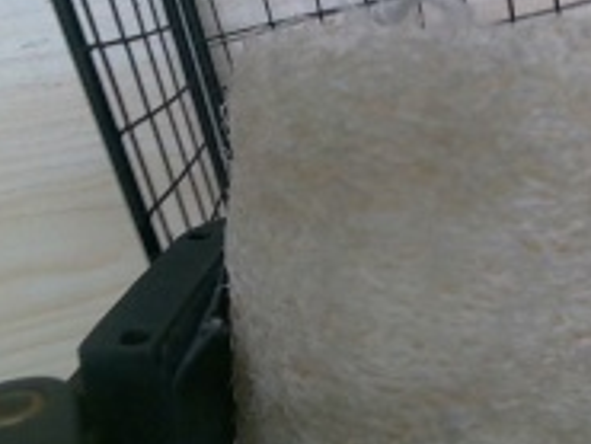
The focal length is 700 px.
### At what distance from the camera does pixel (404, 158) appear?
Approx. 63 mm.

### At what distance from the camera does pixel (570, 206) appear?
Approx. 60 mm.

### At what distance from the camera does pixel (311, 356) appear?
Approx. 69 mm.

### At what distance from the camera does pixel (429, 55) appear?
Approx. 60 mm.

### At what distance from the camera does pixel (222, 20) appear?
Approx. 182 mm.

